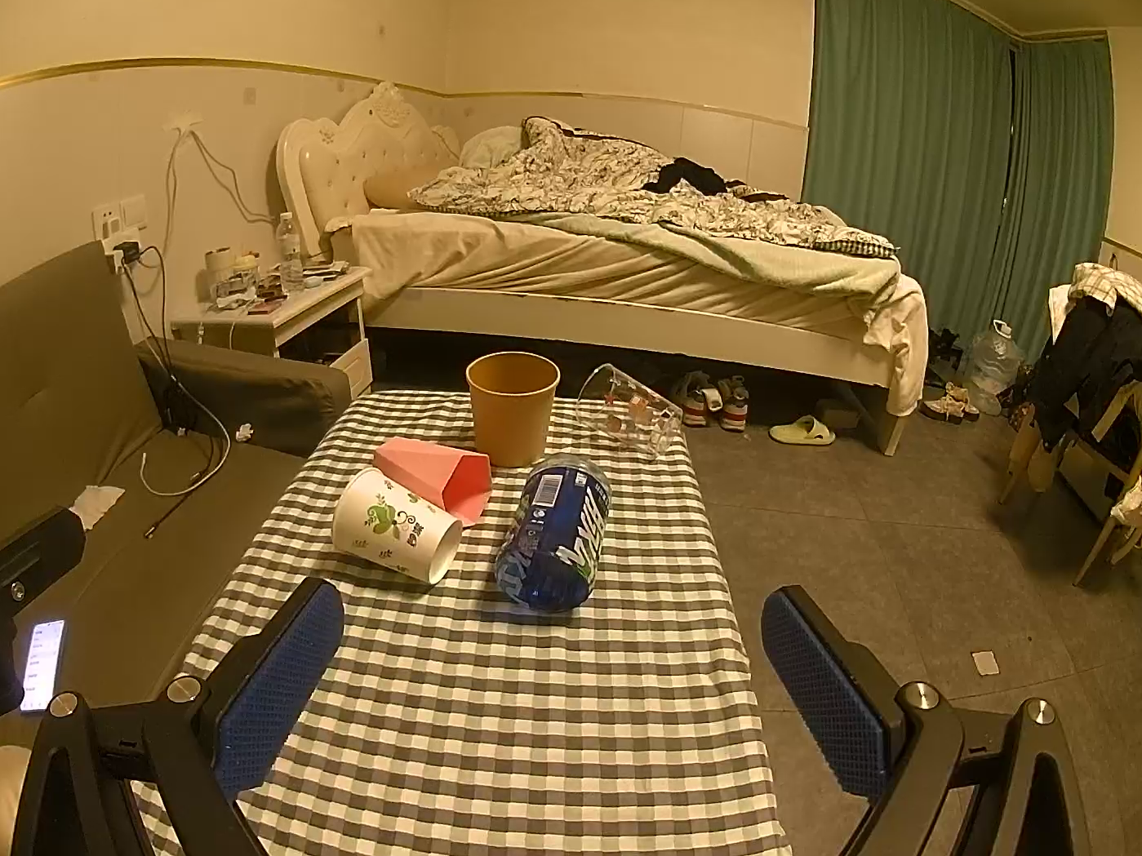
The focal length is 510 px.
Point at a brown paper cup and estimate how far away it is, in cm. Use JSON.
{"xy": [512, 412], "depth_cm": 45.6}
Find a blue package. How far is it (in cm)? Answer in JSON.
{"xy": [548, 556], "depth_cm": 31.5}
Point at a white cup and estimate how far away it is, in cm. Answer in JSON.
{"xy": [384, 523], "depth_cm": 33.8}
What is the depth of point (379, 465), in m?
0.425
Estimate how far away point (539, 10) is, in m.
2.031
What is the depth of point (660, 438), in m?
0.549
